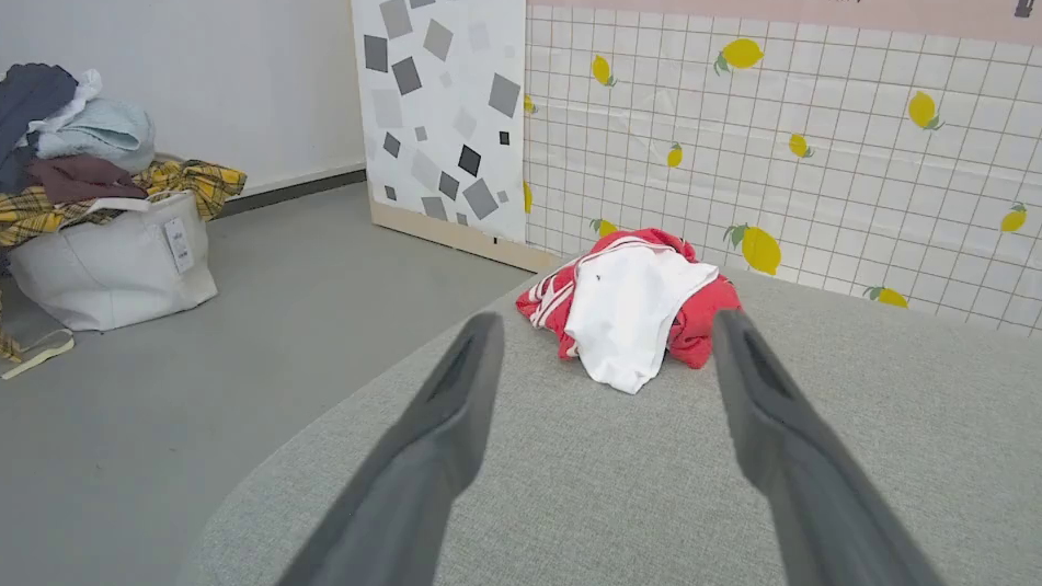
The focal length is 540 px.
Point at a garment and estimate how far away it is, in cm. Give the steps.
Location: (633, 303)
Edges: (577, 275), (668, 331)
Size in pixels = sqrt((668 - 577)^2 + (331 - 275)^2) = 107 px
True size ≈ 7.8 cm
Distance = focal length * true size / size in pixels = 540 * 7.8 / 107 = 39.4 cm
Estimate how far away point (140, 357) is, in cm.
101.3
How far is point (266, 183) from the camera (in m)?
1.714
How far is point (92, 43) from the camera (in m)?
1.207
